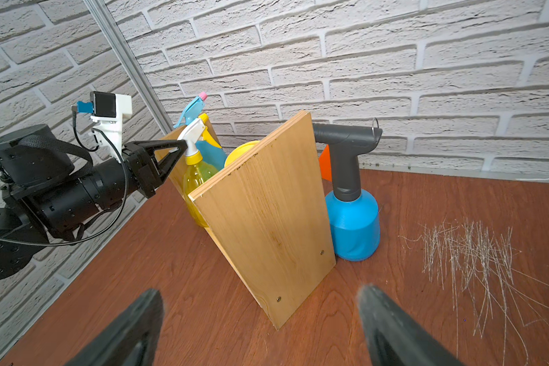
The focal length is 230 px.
<question>Which of the gripper's sides, right or left, faces away from the blue pump sprayer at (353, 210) from the wrist camera's view?</question>
<answer>Left</answer>
<question>Does moving the translucent yellow spray bottle at (200, 171) leftward, as the camera sees it, eat into the gap between it and the blue pump sprayer?</question>
<answer>No</answer>
